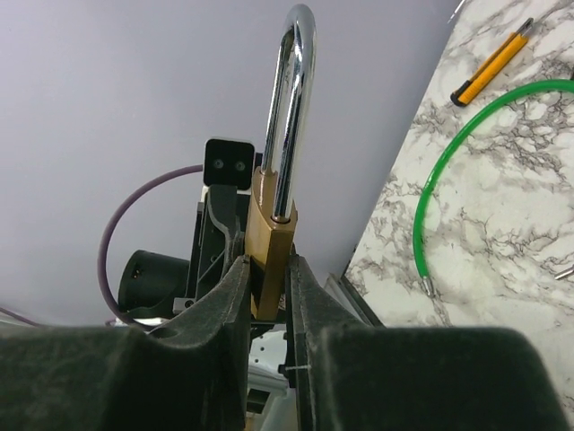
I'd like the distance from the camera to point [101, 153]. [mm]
From the viewpoint of this photo, point [101, 153] is 668 mm away.
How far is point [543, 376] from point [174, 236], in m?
Straight-line distance, point [543, 376] to point [174, 236]: 0.747 m.
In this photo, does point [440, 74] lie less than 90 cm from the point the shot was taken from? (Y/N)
Y.
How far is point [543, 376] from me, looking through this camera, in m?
In this image, the depth of point [543, 376] is roughly 0.032 m.
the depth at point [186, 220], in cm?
In camera coordinates, point [186, 220] has a depth of 72.5 cm.
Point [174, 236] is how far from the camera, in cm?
In camera coordinates, point [174, 236] has a depth of 73.0 cm.
